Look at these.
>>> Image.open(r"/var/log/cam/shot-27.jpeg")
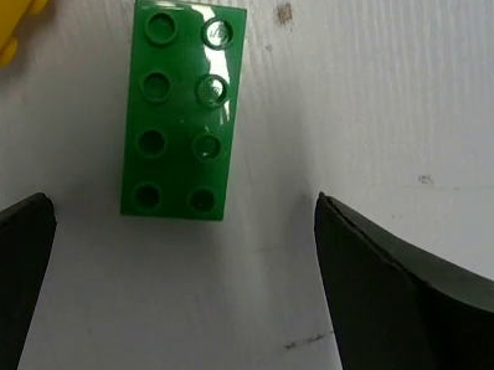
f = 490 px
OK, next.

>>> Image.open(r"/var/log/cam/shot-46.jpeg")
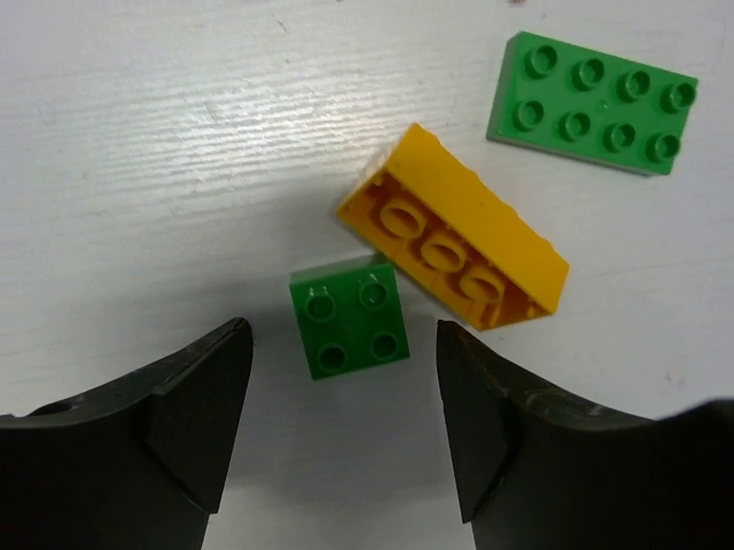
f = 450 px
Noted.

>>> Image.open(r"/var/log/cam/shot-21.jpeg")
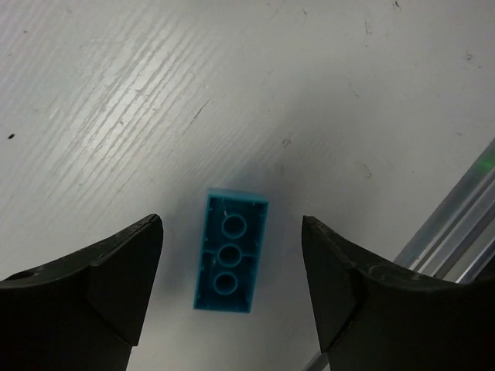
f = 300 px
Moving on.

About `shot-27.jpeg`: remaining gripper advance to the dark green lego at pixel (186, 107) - 1.5cm
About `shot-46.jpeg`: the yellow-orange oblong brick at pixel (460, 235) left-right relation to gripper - Right
